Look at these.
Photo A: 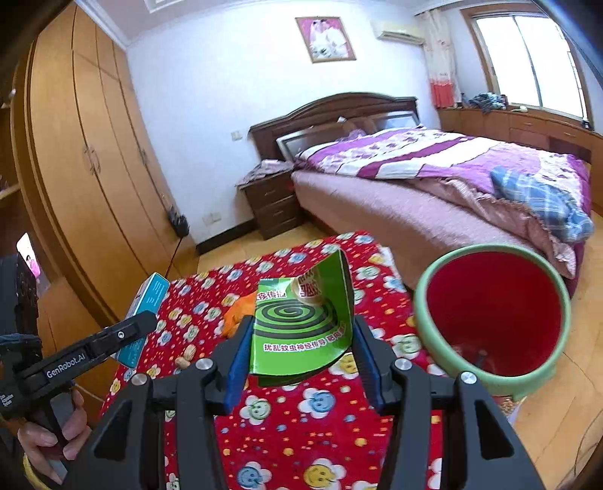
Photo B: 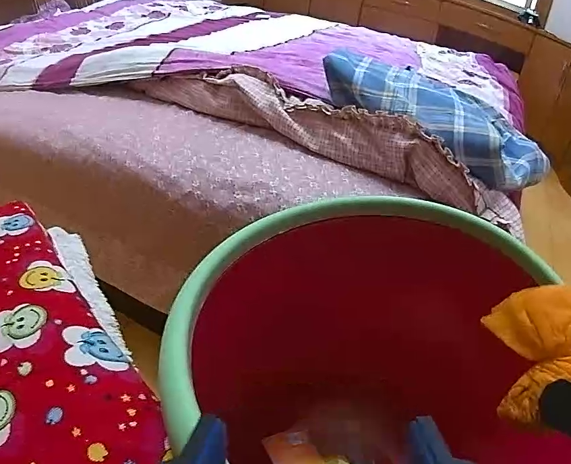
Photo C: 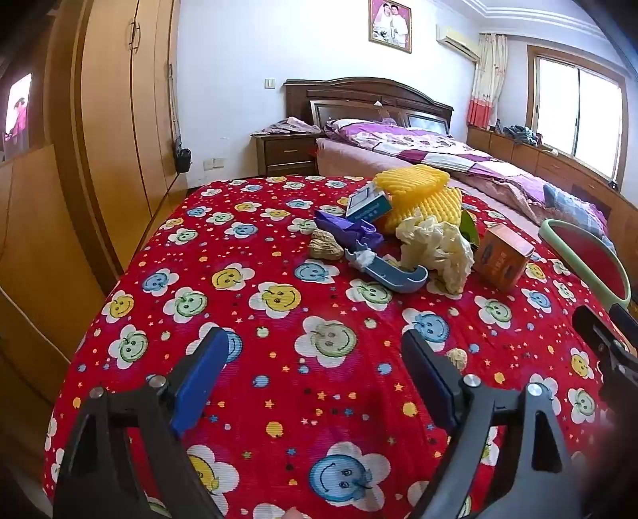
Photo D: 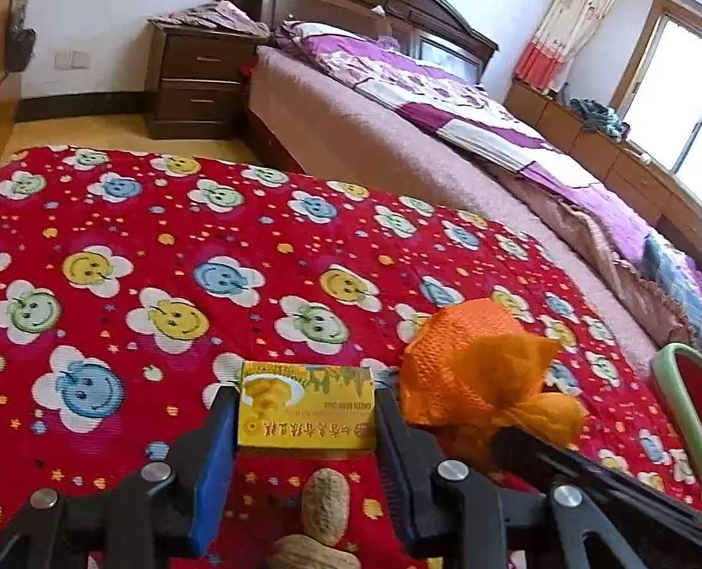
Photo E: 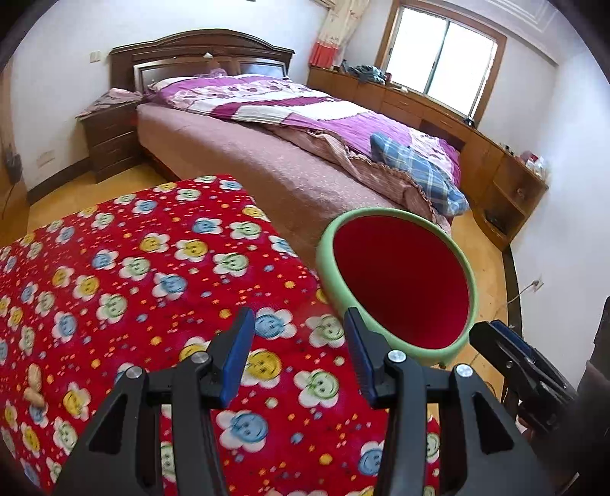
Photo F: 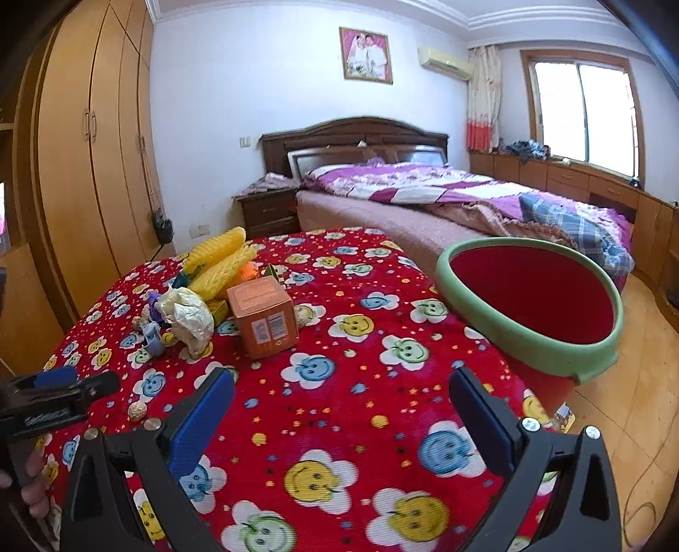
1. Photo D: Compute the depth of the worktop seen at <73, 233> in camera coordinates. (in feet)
Close to 0.6 ft.
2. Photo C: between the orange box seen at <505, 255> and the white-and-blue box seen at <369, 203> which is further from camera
The white-and-blue box is the more distant one.
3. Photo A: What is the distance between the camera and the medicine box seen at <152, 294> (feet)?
It's roughly 0.6 ft from the lens.
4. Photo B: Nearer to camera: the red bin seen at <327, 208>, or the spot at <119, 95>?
That's the red bin seen at <327, 208>.
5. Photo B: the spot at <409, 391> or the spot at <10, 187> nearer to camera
The spot at <409, 391>.
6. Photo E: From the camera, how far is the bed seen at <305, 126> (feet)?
2.6 ft, roughly.
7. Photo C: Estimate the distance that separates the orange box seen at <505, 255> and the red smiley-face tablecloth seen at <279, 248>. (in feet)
It comes to 0.7 ft.
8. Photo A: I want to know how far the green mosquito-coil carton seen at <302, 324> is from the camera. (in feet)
About 0.4 ft from the camera.
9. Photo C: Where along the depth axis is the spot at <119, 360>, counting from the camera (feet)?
Its depth is about 0.4 ft.
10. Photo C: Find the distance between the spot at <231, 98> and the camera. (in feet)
5.2 ft, roughly.
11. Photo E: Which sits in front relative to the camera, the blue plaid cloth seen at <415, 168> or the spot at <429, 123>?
The blue plaid cloth seen at <415, 168> sits closer.
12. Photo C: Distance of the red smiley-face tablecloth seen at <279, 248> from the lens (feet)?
About 0.8 ft from the camera.
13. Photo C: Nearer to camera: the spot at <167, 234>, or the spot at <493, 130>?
Closer: the spot at <167, 234>
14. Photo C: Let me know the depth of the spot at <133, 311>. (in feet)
Looks like 0.5 ft.
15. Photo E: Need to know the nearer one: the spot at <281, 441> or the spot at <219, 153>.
Pretty sure it's the spot at <281, 441>.
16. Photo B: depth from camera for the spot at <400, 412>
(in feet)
Somewhere near 1.2 ft.
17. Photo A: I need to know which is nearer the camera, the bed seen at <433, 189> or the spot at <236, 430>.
That would be the spot at <236, 430>.
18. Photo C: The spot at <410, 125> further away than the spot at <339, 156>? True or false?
True.
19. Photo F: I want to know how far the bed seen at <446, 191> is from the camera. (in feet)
Looks like 3.0 ft.
